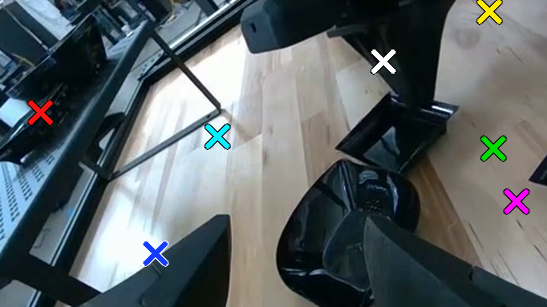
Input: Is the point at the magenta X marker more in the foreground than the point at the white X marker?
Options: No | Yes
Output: Yes
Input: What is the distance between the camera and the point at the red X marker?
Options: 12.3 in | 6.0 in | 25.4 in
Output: 12.3 in
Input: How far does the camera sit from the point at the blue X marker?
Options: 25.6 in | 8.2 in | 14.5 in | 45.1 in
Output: 14.5 in
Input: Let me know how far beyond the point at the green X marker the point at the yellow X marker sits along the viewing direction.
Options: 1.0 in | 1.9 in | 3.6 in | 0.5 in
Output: 3.6 in
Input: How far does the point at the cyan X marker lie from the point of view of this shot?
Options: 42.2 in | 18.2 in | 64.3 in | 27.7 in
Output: 18.2 in
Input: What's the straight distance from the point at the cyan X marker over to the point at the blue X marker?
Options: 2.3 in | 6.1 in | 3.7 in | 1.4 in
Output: 6.1 in
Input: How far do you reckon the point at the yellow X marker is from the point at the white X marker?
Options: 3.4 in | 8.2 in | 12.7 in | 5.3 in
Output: 5.3 in
